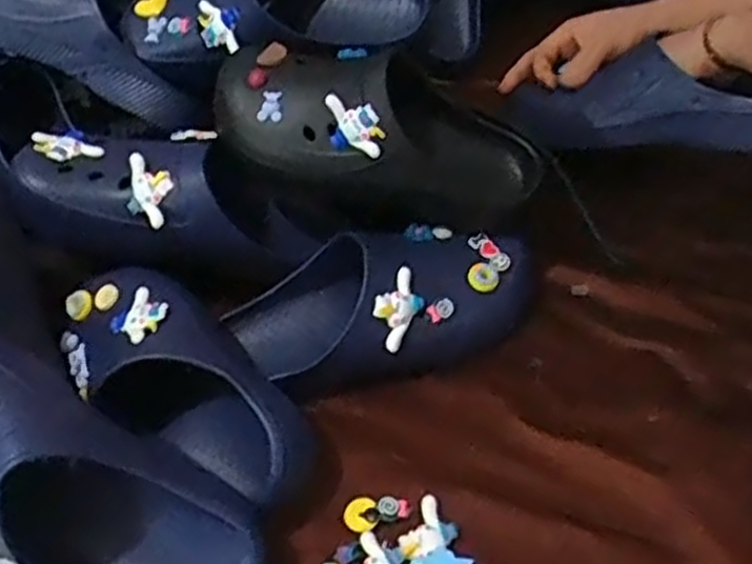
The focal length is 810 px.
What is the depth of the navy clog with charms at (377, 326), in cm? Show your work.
Endpoints: (229, 330), (532, 260)
Real size ≈ 24.9 cm
Apparent size = √((532 - 229)² + (330 - 260)²) = 311 px
Depth = focal length × real size / apparent size = 810 × 24.9 / 311 = 64.9 cm
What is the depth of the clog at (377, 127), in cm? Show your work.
Endpoints: (218, 75), (536, 189)
Real size ≈ 27.7 cm
Apparent size = √((536 - 218)² + (189 - 75)²) = 338 px
Depth = focal length × real size / apparent size = 810 × 27.7 / 338 = 66.4 cm
